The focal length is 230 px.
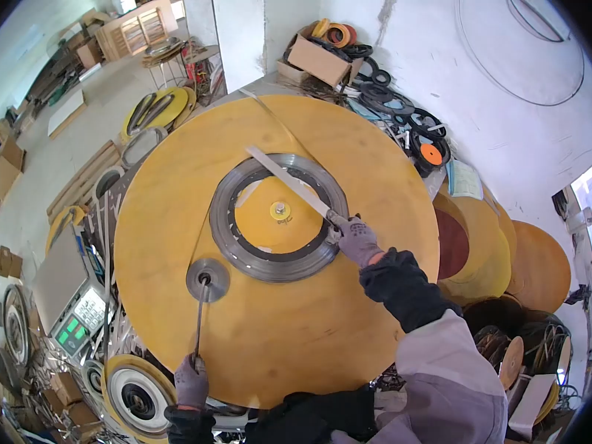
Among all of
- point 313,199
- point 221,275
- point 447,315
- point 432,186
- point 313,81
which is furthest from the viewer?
point 313,81

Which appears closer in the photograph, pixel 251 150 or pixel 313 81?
pixel 251 150

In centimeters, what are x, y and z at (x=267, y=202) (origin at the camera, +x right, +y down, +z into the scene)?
(-7.3, -5.0, 58.0)

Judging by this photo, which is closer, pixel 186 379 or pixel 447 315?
pixel 447 315

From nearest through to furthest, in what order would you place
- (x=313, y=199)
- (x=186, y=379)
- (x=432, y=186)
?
(x=186, y=379) < (x=313, y=199) < (x=432, y=186)

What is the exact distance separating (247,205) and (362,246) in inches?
11.94

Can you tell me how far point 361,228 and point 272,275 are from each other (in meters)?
0.229

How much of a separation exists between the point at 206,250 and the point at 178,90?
6.816 feet

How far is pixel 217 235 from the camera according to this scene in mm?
532

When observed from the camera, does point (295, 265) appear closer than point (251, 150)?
Yes

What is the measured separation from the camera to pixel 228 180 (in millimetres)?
593

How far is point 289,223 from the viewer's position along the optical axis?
56.3cm

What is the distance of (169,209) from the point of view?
1.839 feet

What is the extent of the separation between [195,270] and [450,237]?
1.197 metres

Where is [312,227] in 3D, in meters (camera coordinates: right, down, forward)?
(0.041, 0.013, 0.563)

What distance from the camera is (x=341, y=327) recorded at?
1.557ft

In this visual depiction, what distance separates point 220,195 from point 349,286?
403 mm

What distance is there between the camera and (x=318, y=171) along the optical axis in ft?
2.032

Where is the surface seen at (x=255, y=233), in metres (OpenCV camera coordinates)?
(-0.097, 0.028, 0.547)

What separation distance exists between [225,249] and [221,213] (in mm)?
96

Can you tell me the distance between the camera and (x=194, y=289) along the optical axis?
19.09 inches

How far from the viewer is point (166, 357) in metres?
0.427

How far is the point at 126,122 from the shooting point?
5.330 feet
